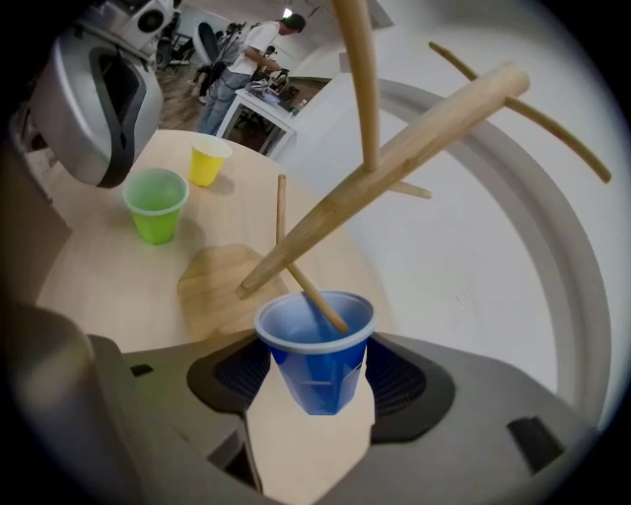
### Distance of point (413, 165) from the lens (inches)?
2.3

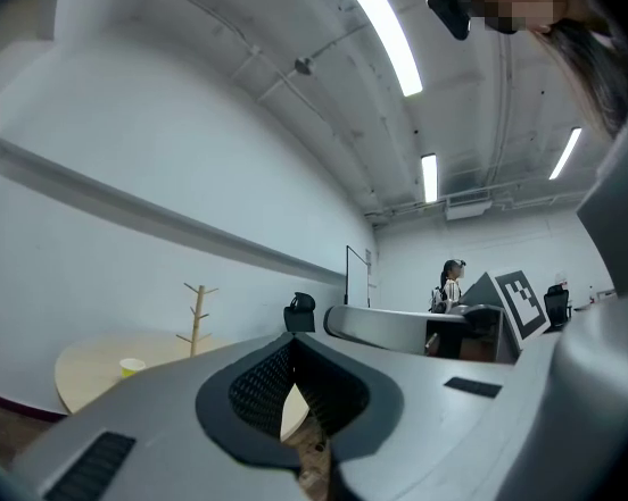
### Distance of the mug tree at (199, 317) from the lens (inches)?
20.9

